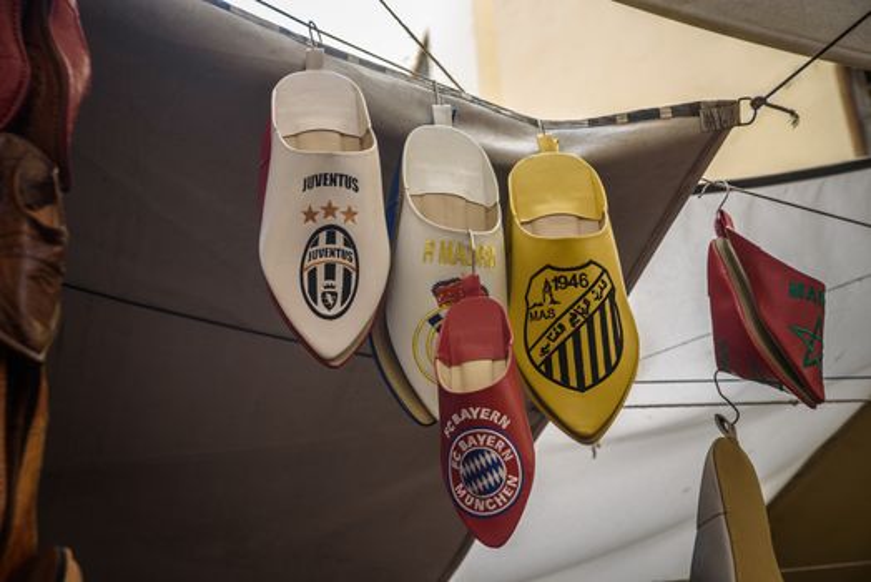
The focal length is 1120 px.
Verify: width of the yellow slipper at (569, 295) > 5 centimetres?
Yes.
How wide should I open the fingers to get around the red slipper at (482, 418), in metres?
0.069 metres.
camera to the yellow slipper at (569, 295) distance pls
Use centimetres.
104.6 centimetres.
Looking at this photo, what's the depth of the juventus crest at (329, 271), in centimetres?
95.5 centimetres.
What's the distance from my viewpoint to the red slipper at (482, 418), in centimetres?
92.8 centimetres.
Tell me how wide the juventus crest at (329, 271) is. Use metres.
0.050 metres.
